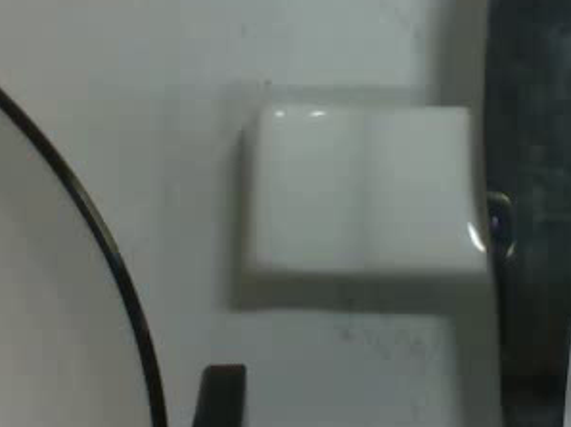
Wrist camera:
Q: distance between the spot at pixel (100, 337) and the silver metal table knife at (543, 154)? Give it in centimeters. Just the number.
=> 8.5
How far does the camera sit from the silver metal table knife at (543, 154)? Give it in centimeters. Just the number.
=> 19.5
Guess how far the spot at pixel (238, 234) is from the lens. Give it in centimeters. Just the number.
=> 21.5
